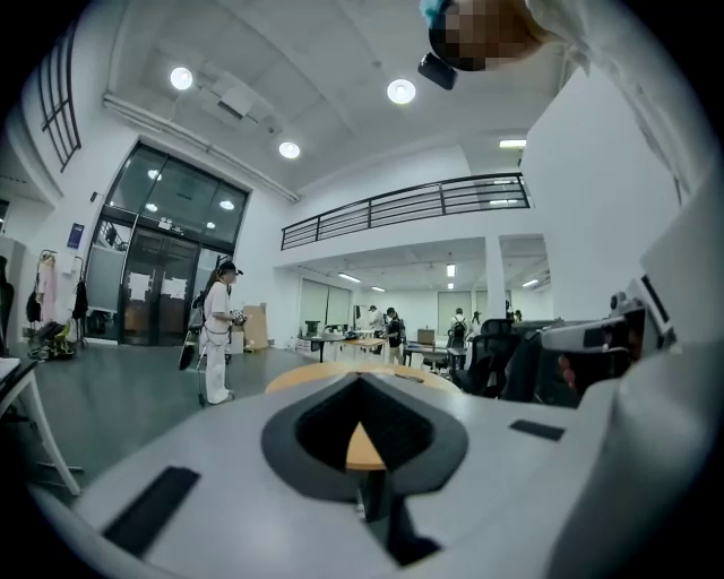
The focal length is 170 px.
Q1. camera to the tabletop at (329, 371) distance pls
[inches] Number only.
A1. 40.5

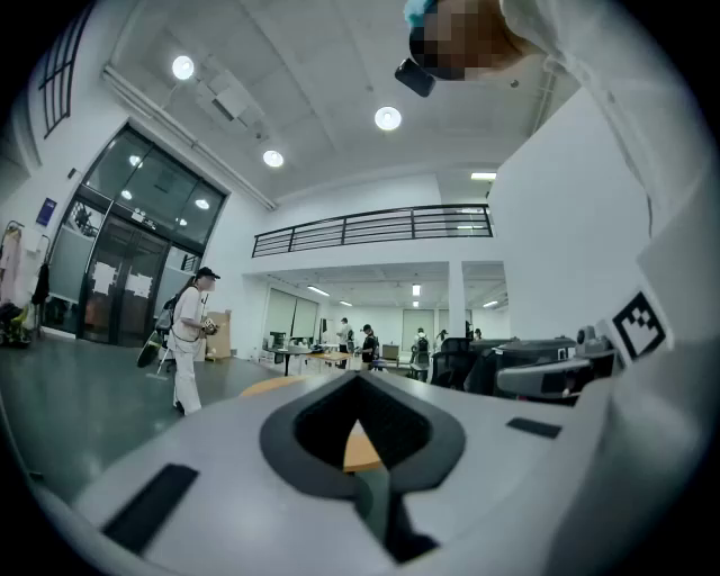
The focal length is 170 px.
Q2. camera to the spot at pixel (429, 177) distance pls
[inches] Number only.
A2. 135.2

